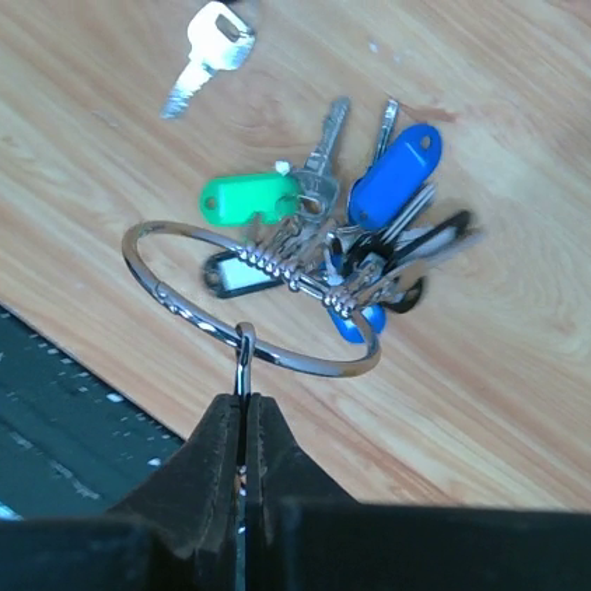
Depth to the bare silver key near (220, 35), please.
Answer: As far as I can tell, the bare silver key near (220, 35) is 24.9 cm from the camera.
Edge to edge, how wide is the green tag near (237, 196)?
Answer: Side to side, the width of the green tag near (237, 196) is about 1.9 cm.
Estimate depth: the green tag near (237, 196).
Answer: From the lens, the green tag near (237, 196) is about 26.3 cm away.
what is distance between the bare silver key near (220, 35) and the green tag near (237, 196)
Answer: distance from the bare silver key near (220, 35) to the green tag near (237, 196) is roughly 6.6 cm
